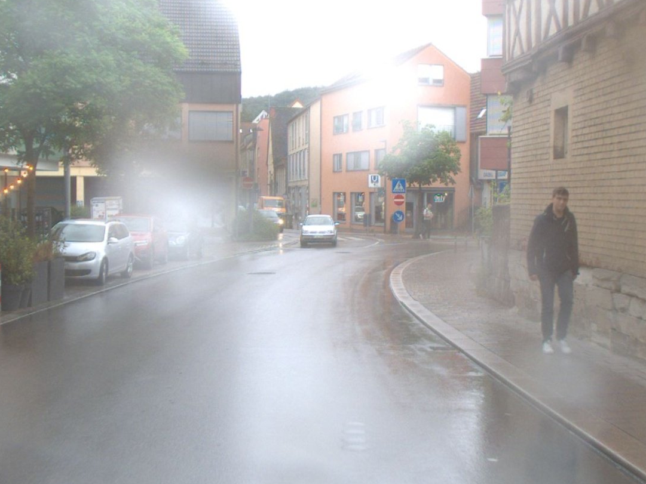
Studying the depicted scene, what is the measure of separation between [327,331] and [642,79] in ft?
17.5

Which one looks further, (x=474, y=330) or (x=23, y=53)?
(x=23, y=53)

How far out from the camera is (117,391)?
861cm

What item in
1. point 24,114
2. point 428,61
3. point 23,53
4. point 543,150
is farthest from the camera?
point 428,61

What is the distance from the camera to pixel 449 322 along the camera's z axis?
14.2 meters

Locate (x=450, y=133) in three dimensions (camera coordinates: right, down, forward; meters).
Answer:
(8.85, -7.23, 67.30)

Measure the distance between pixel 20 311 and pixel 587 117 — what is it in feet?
33.1

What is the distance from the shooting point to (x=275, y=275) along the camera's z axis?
83.2ft

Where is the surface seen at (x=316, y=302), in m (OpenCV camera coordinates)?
(-0.12, 1.06, 17.72)

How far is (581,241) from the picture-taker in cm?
1107

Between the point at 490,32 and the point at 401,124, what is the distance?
2756 cm

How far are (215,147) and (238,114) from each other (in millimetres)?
2103

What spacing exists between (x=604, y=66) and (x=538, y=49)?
7.38 feet

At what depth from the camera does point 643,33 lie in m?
10.3

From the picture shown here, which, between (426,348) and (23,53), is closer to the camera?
(426,348)

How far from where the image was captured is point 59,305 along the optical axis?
1794 centimetres

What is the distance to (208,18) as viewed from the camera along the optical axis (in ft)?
178

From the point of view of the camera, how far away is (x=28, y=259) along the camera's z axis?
1684cm

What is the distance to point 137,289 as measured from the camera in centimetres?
2170

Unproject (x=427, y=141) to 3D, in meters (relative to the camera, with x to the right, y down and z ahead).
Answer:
(5.88, -5.38, 54.37)

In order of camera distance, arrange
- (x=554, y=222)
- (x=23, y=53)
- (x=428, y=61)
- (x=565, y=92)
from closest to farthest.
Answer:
(x=554, y=222) < (x=565, y=92) < (x=23, y=53) < (x=428, y=61)

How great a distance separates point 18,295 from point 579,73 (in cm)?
992

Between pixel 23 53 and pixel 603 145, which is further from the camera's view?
pixel 23 53
